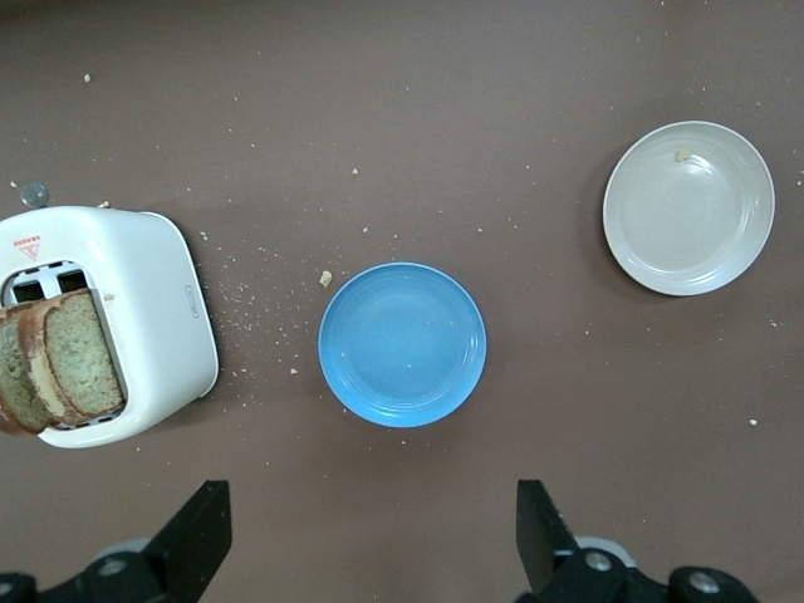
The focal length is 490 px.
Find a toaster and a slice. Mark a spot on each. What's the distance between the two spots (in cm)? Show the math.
Toaster: at (130, 256), depth ≈ 45.2 cm
Slice: at (63, 342), depth ≈ 38.9 cm
Gap across the image ≈ 7.8 cm
Depth gap = 45.2 - 38.9 = 6.3 cm
Straight-line distance = sqrt(gap across the image^2 + depth gap^2) = sqrt(7.8^2 + 6.3^2) = 10.0 cm
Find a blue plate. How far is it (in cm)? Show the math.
Position in the image: (403, 333)
Edge pixels: (319, 344), (485, 344)
Span in pixels = 485 - 319 = 166 px
True span ≈ 19.6 cm
Depth = focal length * true span / span in pixels = 490 * 19.6 / 166 = 57.9 cm
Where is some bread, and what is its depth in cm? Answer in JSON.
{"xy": [23, 411], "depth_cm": 39.1}
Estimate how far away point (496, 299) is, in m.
0.589
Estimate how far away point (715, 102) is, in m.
0.560
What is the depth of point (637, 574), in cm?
10.3
